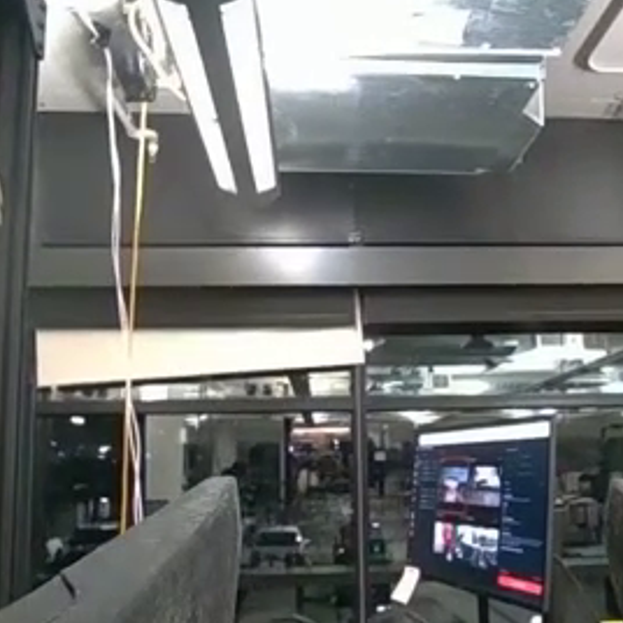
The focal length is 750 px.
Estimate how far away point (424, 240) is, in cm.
357.7
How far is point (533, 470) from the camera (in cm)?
125.2
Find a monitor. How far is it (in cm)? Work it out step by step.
Location: (484, 466)
Edge pixels: (482, 426), (482, 593)
Apparent size = 593 - 426 = 167 px
True size ≈ 30.6 cm
Depth = focal length * true size / apparent size = 750 * 30.6 / 167 = 137.4 cm
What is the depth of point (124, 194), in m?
3.503
